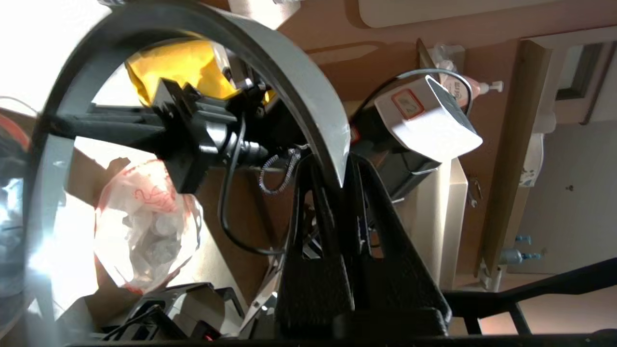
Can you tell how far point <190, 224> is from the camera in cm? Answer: 72.9 cm
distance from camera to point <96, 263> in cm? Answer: 69.6 cm
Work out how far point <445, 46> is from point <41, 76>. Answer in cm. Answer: 106.7 cm
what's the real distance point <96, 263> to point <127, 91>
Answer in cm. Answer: 44.5 cm
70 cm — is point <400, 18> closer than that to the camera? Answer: No
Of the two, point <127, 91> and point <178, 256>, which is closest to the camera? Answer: Point <178, 256>
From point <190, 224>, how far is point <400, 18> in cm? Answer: 83.8 cm
